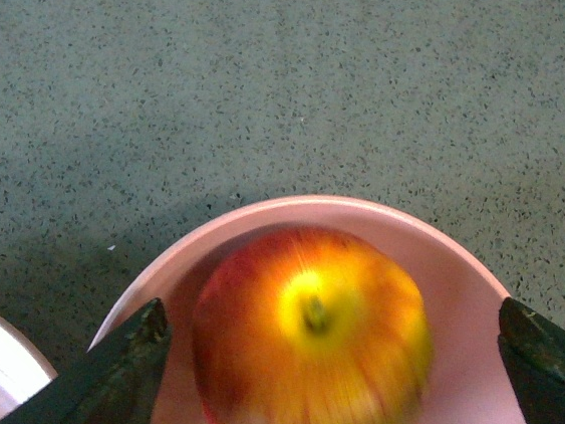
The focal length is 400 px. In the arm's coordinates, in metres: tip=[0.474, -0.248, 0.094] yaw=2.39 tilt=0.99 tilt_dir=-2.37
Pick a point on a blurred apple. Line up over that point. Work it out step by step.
Blurred apple: pixel (310, 346)
Spot straight below the gripper: (324, 304)
Error right in the picture ≈ -0.004 m
Error up in the picture ≈ -0.010 m
Picture right, in the arm's axes = (cos(yaw), sin(yaw)) = (cos(2.39), sin(2.39)) = (-0.731, 0.683)
Picture up, in the arm's axes = (-sin(yaw), cos(yaw)) = (-0.683, -0.731)
Move = error right × picture right + error up × picture up = -0.004 × (-0.731, 0.683) + (-0.010) × (-0.683, -0.731) = (0.010, 0.005) m
Goal = tip + move = (0.474, -0.248) + (0.010, 0.005) = (0.484, -0.243) m
Distance to move = √(0.010² + 0.005²) = 0.011 m
Lined up to begin with (within 0.02 m)? 0.011 < 0.02, so yes
